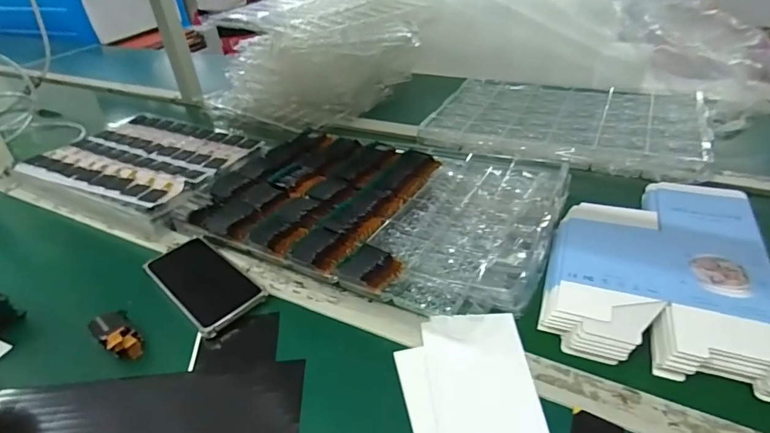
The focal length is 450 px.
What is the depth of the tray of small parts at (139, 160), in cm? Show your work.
Opposite edges: (15, 169), (263, 143)
Physical span: about 43.1 cm
Span in the image = sqrt((263 - 15)^2 + (169 - 143)^2) = 249 px
Distance from the camera = focal length * physical span / span in the image = 450 * 43.1 / 249 = 77.9 cm
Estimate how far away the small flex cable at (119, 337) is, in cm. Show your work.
Opposite edges: (103, 313), (131, 359)
Physical span: about 5.5 cm
Span in the image = sqrt((131 - 103)^2 + (359 - 313)^2) = 54 px
Distance from the camera = focal length * physical span / span in the image = 450 * 5.5 / 54 = 45.8 cm
